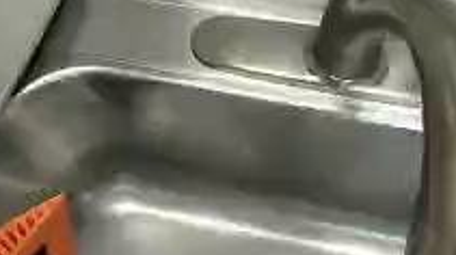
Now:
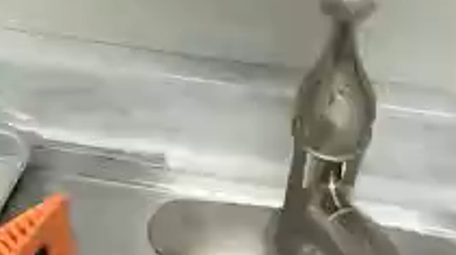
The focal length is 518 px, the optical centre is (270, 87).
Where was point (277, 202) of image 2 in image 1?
[316, 20]
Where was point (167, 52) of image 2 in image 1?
out of view
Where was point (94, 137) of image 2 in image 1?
out of view
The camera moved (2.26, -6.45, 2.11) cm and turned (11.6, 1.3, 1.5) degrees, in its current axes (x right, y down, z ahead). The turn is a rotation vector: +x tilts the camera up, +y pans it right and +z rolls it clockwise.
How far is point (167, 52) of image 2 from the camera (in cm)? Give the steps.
Same point in image 1: out of view, so can't triangulate
Estimated depth ≈ 43.4 cm
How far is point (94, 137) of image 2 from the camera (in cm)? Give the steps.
Same point in image 1: out of view, so can't triangulate
Estimated depth ≈ 48.2 cm
